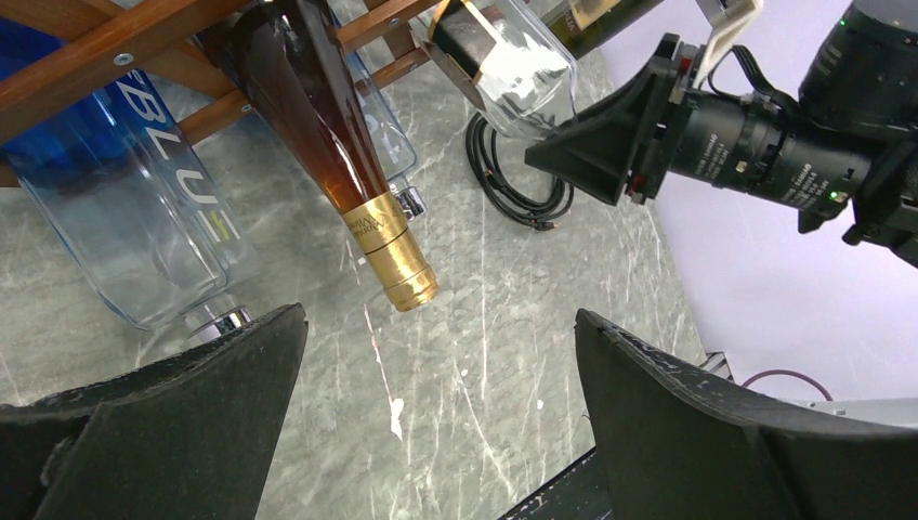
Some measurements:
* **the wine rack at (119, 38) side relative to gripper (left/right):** left
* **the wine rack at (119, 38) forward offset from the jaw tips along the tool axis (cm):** 9
